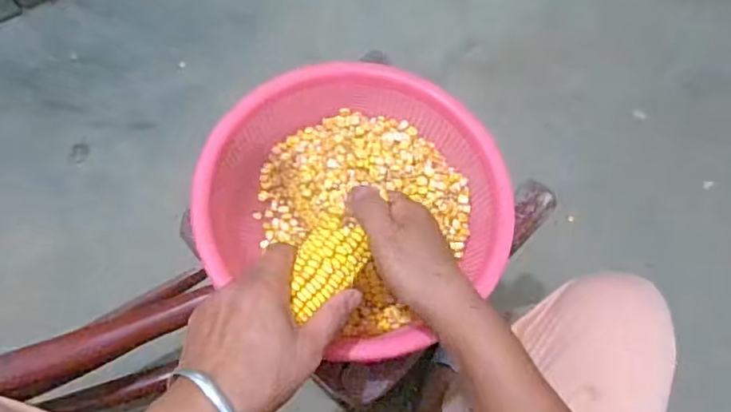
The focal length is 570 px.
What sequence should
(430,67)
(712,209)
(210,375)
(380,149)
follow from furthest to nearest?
1. (430,67)
2. (712,209)
3. (380,149)
4. (210,375)

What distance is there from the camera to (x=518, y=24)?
114.7cm

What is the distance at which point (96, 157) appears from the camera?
1.029m

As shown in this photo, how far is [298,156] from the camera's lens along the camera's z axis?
0.574 metres

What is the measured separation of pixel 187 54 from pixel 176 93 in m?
0.079

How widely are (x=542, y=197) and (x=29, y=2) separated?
1029 mm

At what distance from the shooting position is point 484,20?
3.761 ft

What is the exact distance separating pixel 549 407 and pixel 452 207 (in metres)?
0.233

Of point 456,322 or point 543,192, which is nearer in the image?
point 456,322

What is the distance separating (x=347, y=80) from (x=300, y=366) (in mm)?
282

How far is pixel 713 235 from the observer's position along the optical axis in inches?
39.18

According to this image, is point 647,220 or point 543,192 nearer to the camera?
point 543,192

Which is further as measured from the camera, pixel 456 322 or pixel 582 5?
pixel 582 5

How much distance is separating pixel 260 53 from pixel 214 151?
666 mm

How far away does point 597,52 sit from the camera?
1.117m

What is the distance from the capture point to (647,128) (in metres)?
1.057

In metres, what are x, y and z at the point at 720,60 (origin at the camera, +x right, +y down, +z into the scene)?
(0.659, -0.270, 1.059)

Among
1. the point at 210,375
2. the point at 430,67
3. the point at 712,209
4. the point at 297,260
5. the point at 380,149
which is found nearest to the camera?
the point at 210,375

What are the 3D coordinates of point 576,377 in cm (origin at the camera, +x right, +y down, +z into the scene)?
(17.7, 14.4, 47.9)

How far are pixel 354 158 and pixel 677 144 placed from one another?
745 mm

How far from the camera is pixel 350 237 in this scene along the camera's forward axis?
42.1 cm

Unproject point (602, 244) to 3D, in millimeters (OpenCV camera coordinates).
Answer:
(440, 72, 1058)

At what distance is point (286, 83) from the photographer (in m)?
0.529
